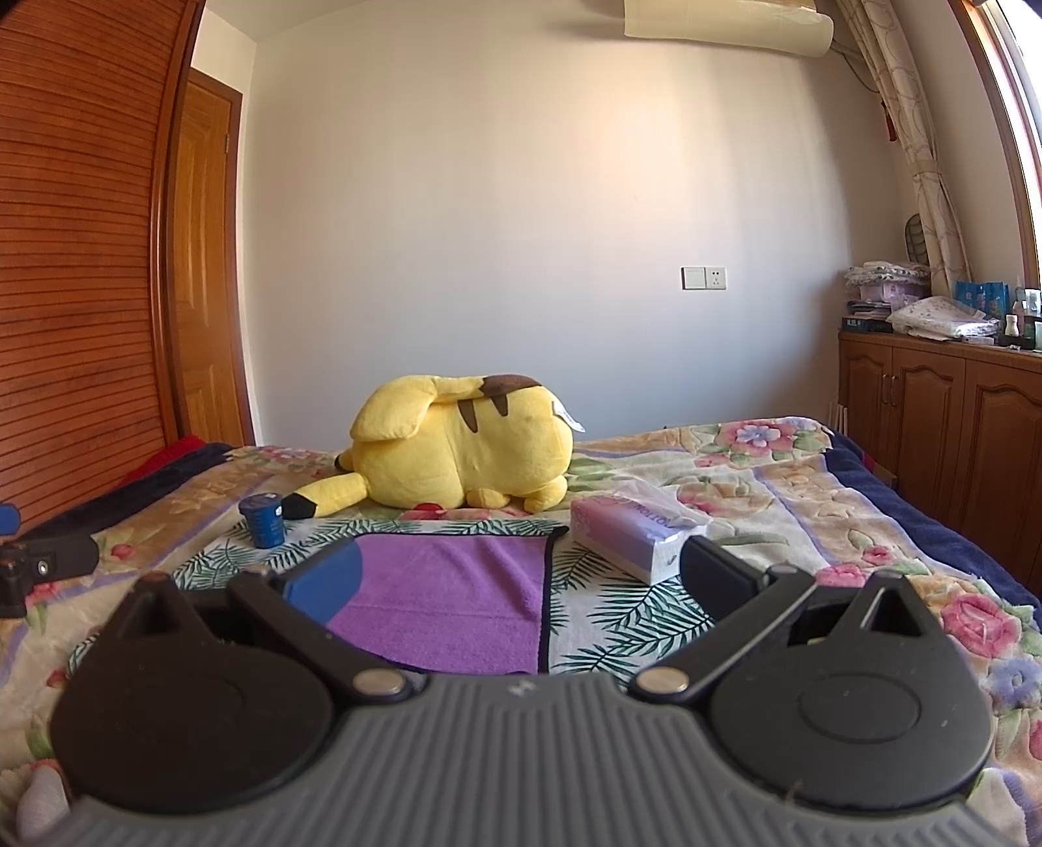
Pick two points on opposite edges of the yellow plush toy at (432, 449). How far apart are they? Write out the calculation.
Real size ≈ 21.3 cm
Edge pixels: (431, 376), (434, 503)
Size in the image = √((434 - 431)² + (503 - 376)²) = 127 px
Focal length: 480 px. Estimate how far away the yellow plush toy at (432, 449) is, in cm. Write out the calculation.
Depth = focal length · real size / size in the image = 480 · 21.3 / 127 = 80.5 cm
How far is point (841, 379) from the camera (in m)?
1.596
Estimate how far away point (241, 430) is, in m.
1.836
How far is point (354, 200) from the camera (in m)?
1.692
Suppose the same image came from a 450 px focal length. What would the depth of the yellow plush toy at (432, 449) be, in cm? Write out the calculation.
Depth = focal length · real size / size in the image = 450 · 21.3 / 127 = 75.5 cm
